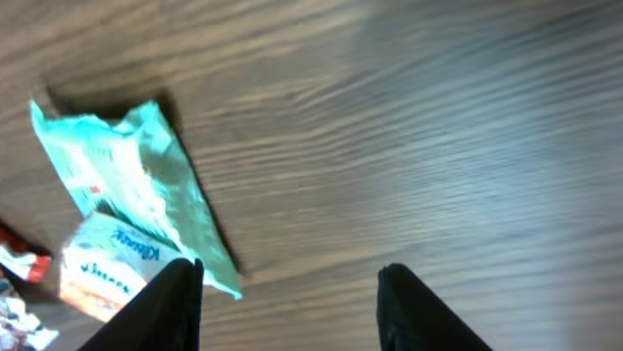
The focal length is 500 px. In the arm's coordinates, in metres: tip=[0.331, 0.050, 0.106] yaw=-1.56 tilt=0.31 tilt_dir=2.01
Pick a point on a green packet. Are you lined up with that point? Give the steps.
Green packet: pixel (121, 160)
Spot straight below the gripper: (382, 42)
Error right in the image ≈ -0.105 m
Error up in the image ≈ -0.058 m
Image right, in the arm's axes = (cos(yaw), sin(yaw)) = (cos(-1.56), sin(-1.56)) = (0.011, -1.000)
Image up, in the arm's axes = (-sin(yaw), cos(yaw)) = (1.000, 0.011)
Move = error right · image right + error up · image up = -0.105 · (0.011, -1.000) + (-0.058) · (1.000, 0.011) = (-0.059, 0.104) m
Target = tip + move = (0.331, 0.050) + (-0.059, 0.104) = (0.272, 0.154) m
Length of the move = √((-0.059)² + 0.104²) = 0.120 m
Lined up (within 0.02 m)? 0.120 ≥ 0.02, so no
